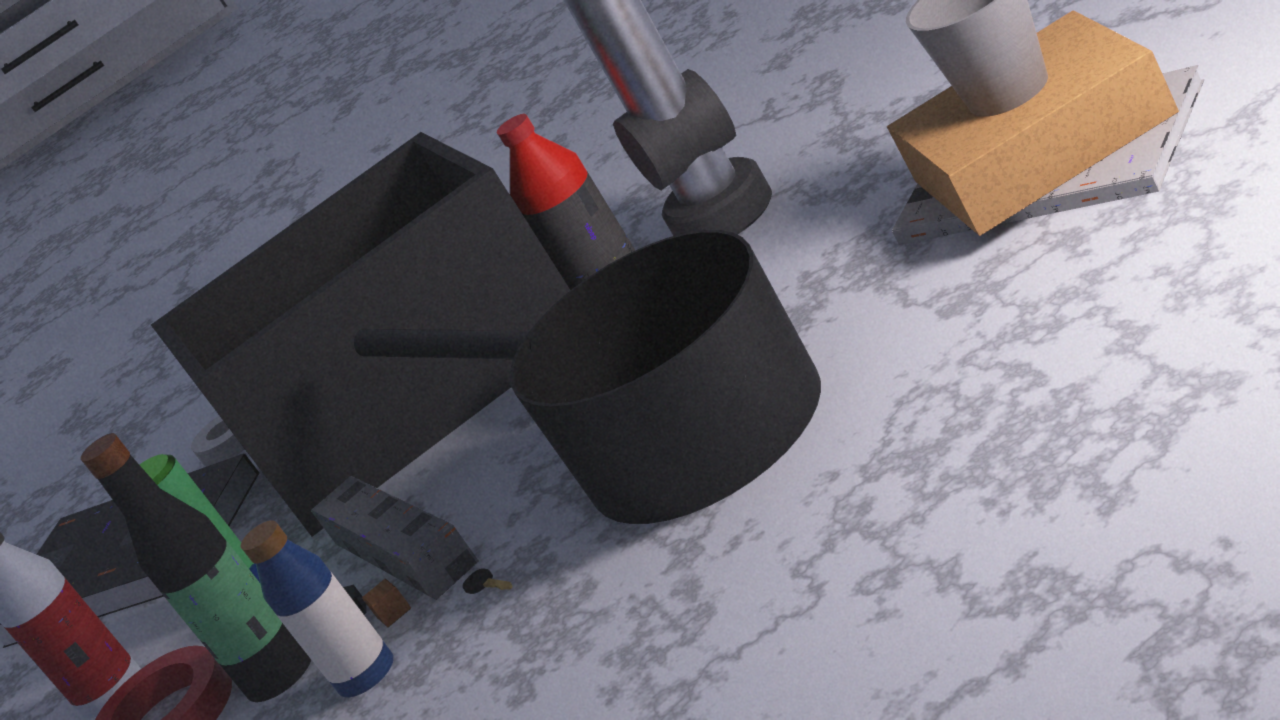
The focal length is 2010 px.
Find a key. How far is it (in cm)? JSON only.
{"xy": [483, 581], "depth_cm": 147.8}
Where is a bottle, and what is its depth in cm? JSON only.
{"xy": [561, 203], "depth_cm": 171.4}
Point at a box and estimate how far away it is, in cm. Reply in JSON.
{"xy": [395, 536], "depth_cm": 152.5}
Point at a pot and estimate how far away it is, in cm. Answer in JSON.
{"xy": [671, 411], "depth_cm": 137.2}
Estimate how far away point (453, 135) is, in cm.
234.9
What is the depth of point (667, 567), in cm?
137.6
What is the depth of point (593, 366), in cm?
154.8
